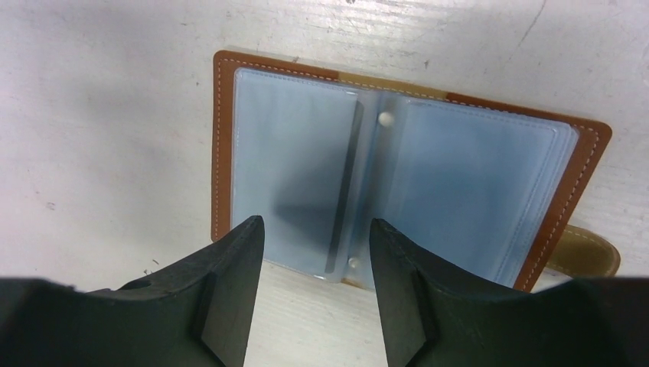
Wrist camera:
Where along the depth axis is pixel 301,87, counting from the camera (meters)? ~0.137 m
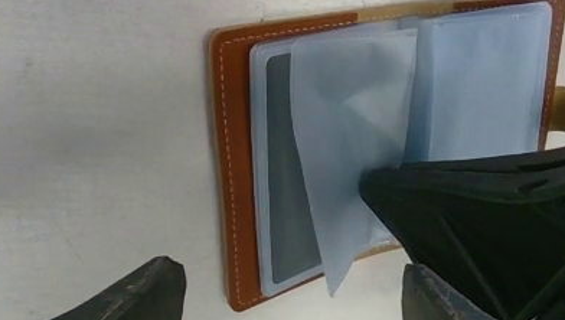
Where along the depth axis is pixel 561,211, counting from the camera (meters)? ~0.168 m
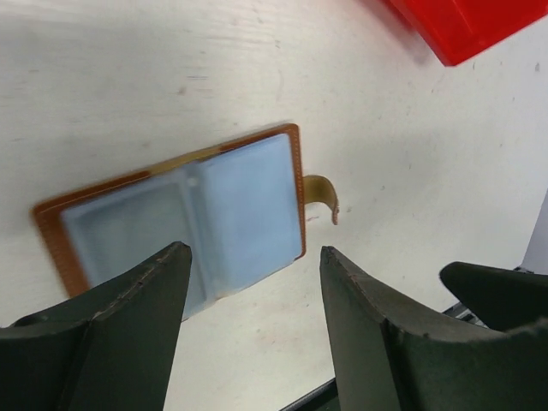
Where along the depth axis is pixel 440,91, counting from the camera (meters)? ~0.337 m
